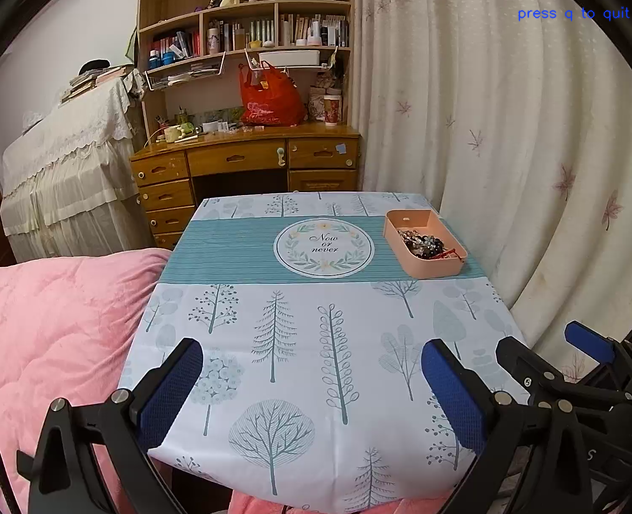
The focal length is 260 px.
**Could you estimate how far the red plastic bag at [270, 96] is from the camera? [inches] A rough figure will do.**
43

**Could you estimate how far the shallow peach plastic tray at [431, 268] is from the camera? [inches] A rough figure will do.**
17

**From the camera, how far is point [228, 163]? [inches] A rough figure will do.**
45

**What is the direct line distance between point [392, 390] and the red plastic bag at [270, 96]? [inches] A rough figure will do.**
50

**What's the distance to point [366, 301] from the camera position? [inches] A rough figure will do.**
16

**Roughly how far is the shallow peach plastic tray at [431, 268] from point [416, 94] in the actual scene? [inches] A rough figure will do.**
25

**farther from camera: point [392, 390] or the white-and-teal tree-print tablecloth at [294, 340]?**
white-and-teal tree-print tablecloth at [294, 340]

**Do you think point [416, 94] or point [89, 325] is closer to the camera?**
point [89, 325]

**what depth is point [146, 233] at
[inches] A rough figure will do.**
53

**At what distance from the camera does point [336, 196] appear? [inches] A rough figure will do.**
28

